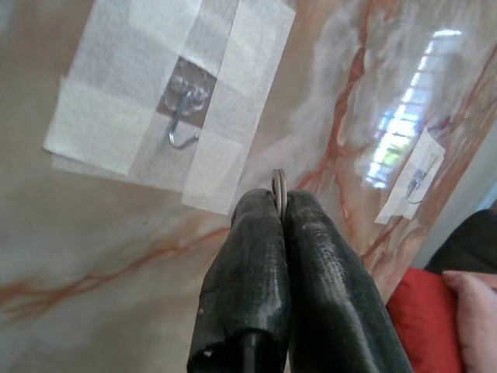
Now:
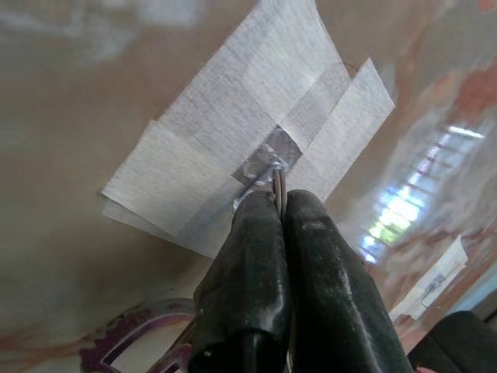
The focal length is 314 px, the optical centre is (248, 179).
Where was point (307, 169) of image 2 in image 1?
[229, 91]
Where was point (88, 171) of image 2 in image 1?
[24, 132]
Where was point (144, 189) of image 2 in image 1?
[81, 138]
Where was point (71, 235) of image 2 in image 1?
[34, 191]
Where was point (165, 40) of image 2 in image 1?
[41, 3]
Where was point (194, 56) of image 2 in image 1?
[75, 11]
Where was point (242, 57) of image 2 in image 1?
[120, 1]
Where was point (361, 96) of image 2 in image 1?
[255, 11]
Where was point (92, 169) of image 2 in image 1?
[28, 129]
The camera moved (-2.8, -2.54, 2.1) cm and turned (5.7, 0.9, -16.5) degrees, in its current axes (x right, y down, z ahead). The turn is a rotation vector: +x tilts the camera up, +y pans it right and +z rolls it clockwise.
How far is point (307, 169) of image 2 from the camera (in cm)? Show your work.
Same point in image 1: (229, 91)
Lens distortion: small
Corrected for the turn = (229, 91) rotated by (-5.7, -0.9, 16.5) degrees = (245, 121)
Parallax in x = 245 − 307 = -62 px
Pixels from centre = 245 − 248 = -3 px
Depth = (focal length × move right − pixels from centre × move ahead) ÷ parallax = (314 × (-2.8) − (-3) × 2.1) ÷ (-62) = (-879.2 − (-6.3)) ÷ (-62) = -872.9 ÷ (-62) = 14.1 cm
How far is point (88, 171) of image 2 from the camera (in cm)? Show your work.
Same point in image 1: (24, 132)
Lens distortion: small
Corrected for the turn = (24, 132) rotated by (-5.7, -0.9, 16.5) degrees = (39, 101)
Parallax in y = 101 − 171 = -70 px
Pixels from centre = 101 − 179 = -78 px
Depth = (focal length × move down − pixels from centre × move ahead) ÷ parallax = (314 × (-2.54) − (-78) × 2.1) ÷ (-70) = (-797.56 − (-163.8)) ÷ (-70) = -633.76 ÷ (-70) = 9.1 cm
